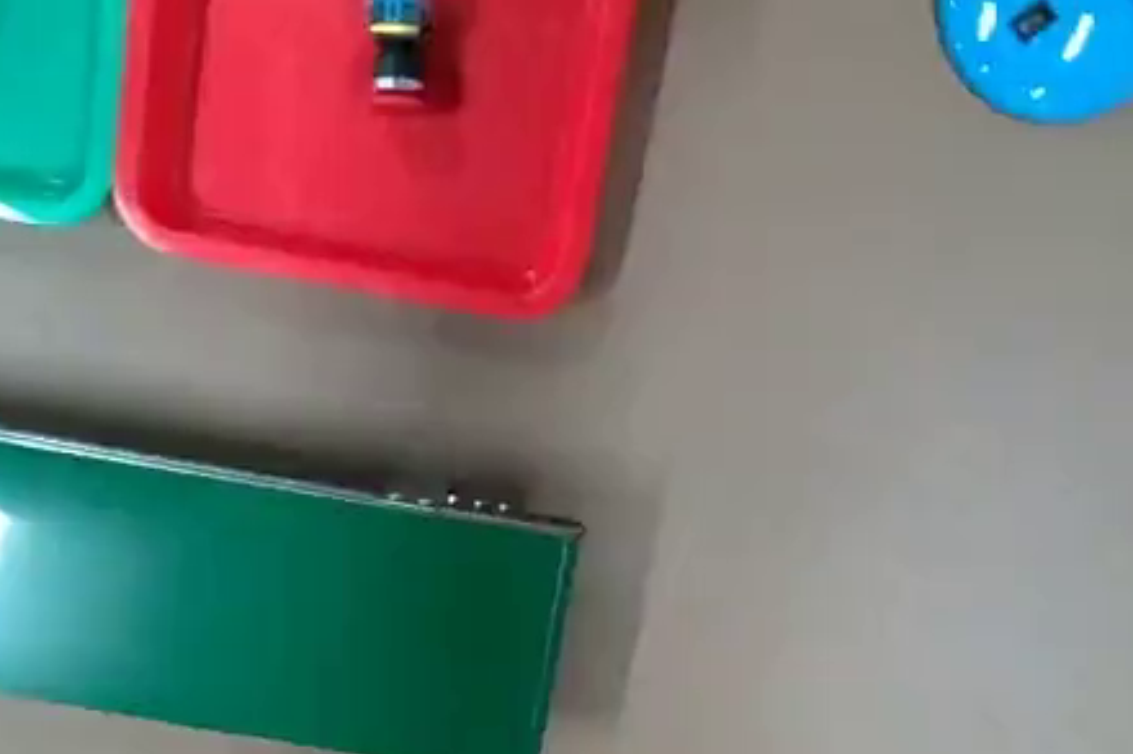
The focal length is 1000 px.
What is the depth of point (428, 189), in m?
0.571
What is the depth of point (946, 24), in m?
0.552
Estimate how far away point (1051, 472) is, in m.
0.613
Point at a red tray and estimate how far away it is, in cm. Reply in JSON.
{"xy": [261, 160], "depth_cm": 56.8}
